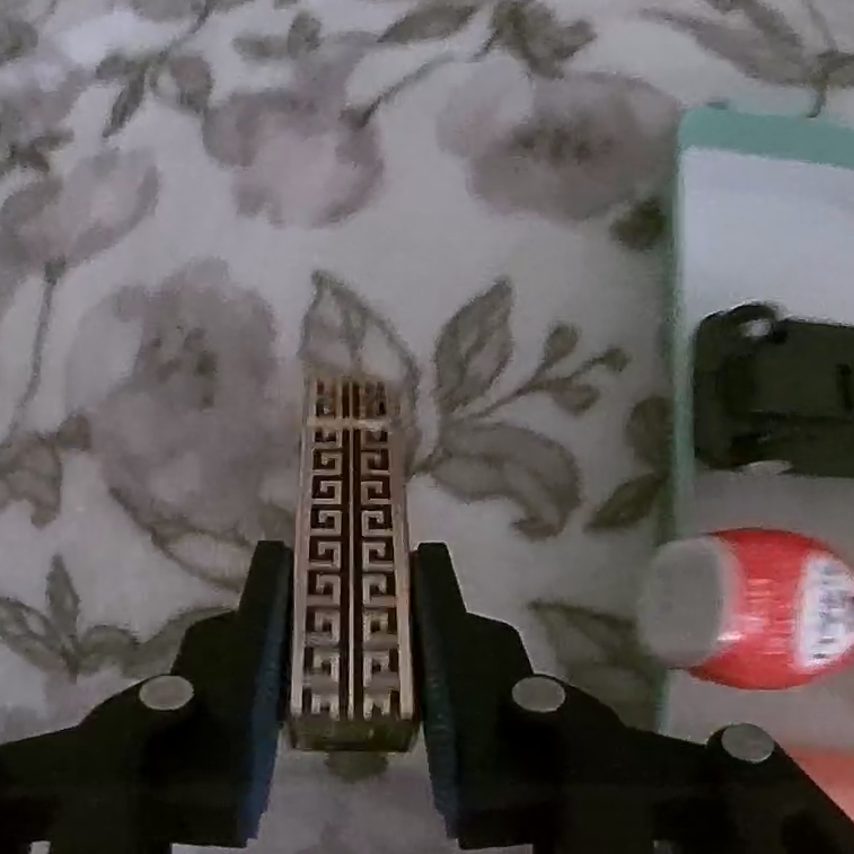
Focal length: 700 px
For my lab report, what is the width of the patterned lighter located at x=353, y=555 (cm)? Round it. The estimated width of the patterned lighter located at x=353, y=555 is 2 centimeters.
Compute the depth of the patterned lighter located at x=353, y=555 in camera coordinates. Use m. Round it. The range from the camera to the patterned lighter located at x=353, y=555 is 0.11 meters.
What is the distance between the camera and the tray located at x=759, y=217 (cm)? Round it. The range from the camera to the tray located at x=759, y=217 is 16 centimeters.
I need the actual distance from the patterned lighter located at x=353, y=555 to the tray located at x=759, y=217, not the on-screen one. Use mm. The distance from the patterned lighter located at x=353, y=555 to the tray located at x=759, y=217 is 140 millimeters.
